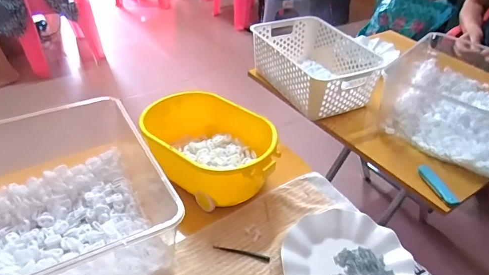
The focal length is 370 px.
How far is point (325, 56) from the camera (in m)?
0.845
